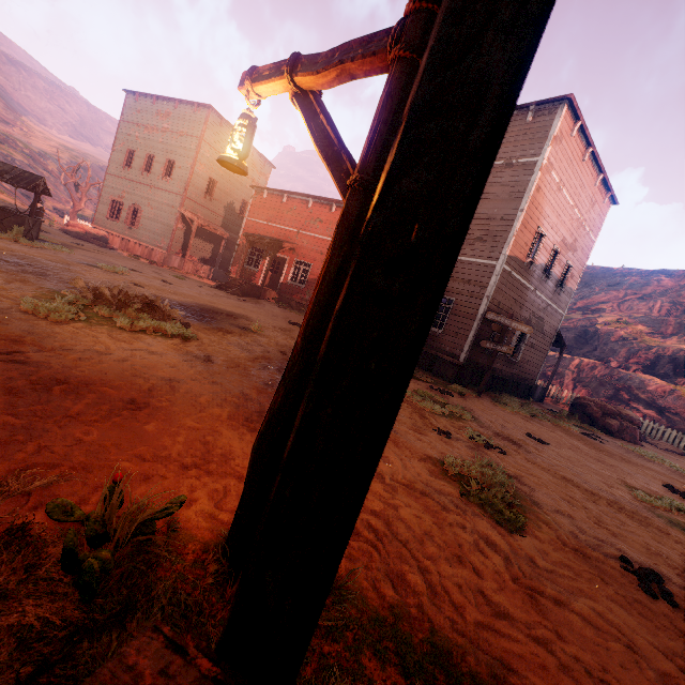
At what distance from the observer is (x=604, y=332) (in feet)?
106

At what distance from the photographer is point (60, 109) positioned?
257 feet

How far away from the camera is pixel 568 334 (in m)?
34.6

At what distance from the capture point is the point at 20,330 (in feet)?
14.2

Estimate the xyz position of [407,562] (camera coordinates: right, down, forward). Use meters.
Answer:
(0.49, 1.65, 2.57)

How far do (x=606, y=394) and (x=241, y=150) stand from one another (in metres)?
29.3

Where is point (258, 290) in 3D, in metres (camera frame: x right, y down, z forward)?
(-4.93, -3.05, 20.09)

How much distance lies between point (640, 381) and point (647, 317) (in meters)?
17.6

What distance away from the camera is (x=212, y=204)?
2608 cm

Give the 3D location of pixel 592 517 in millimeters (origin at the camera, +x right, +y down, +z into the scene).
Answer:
(3557, 2491, 4875)

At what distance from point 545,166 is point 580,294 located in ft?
134

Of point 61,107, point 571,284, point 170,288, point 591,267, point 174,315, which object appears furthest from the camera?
point 61,107

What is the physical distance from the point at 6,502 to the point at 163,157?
1122 inches

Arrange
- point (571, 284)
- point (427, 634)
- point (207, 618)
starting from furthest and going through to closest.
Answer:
point (571, 284)
point (427, 634)
point (207, 618)

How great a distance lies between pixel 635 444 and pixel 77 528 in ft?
64.9

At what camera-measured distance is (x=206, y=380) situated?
4.88 m

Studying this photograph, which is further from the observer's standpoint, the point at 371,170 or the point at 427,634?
the point at 427,634

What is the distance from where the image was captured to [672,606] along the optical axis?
3.33 m

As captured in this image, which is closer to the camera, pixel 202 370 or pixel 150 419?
pixel 150 419

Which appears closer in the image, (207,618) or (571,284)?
(207,618)

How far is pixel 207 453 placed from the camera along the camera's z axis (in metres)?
3.12

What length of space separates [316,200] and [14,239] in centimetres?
1427

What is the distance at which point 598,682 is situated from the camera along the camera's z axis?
7.00 feet
